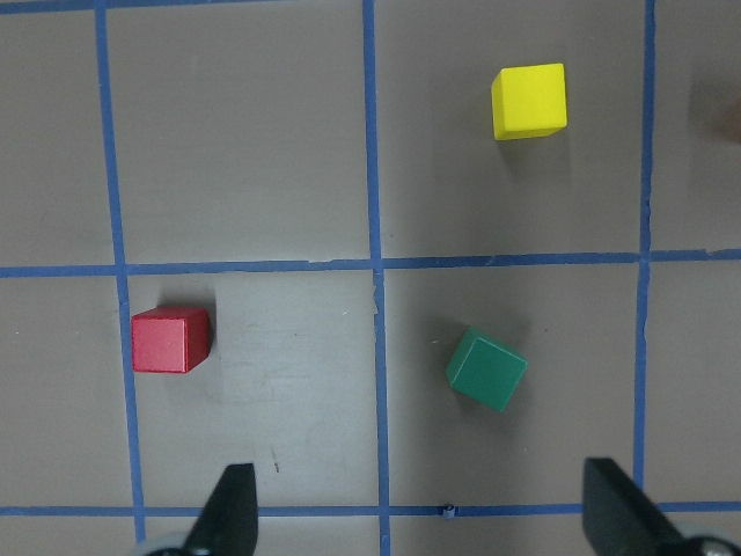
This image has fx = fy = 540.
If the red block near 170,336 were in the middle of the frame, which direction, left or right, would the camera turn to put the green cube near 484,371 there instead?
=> Right.
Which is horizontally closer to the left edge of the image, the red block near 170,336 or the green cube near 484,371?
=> The red block.
